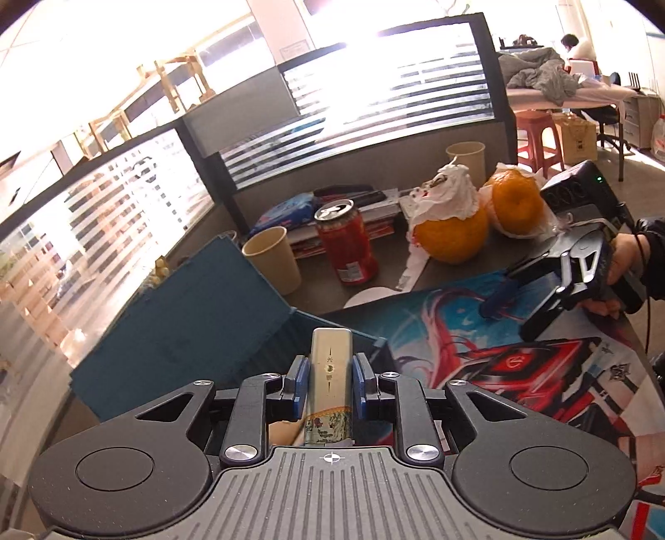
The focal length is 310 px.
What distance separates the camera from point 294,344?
0.304m

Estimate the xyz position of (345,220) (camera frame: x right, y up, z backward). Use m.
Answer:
(0.015, 0.085, -0.392)

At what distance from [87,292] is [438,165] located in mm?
645

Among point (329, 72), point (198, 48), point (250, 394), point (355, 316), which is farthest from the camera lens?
point (198, 48)

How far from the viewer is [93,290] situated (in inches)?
13.52

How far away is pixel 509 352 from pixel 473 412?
0.827ft

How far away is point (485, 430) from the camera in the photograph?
6.4cm

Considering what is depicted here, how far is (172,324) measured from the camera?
0.793ft

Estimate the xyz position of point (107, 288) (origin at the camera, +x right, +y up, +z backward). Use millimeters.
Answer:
(-332, -3, -367)

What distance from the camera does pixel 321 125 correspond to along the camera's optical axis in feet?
1.809

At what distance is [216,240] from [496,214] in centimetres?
35.3

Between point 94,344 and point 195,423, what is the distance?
1.283ft

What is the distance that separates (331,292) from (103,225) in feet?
1.227

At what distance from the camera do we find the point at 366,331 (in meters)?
0.375

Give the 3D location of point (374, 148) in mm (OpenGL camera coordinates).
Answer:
(80, 272, -563)

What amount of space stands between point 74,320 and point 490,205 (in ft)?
1.928

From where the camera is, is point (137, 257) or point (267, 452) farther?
point (137, 257)

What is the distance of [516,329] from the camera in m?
0.295

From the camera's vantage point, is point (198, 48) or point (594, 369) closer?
point (594, 369)

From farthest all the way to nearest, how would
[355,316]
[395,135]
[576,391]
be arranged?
[395,135] → [355,316] → [576,391]

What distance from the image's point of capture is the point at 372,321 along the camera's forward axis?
384mm

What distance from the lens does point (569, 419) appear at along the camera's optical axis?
0.197 m

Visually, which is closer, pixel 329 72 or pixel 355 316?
pixel 355 316
